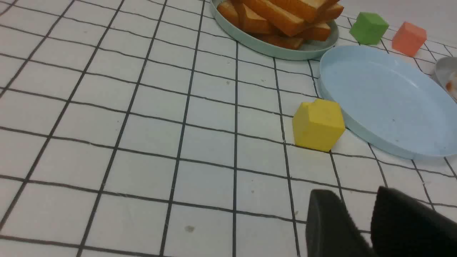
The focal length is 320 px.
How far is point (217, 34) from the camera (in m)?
0.406
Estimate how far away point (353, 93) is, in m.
0.394
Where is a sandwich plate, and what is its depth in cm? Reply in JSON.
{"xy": [313, 48], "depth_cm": 42.9}
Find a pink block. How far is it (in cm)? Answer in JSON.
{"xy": [410, 38], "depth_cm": 49.7}
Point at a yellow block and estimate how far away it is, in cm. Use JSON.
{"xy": [318, 121], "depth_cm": 28.8}
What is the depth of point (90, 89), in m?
0.289
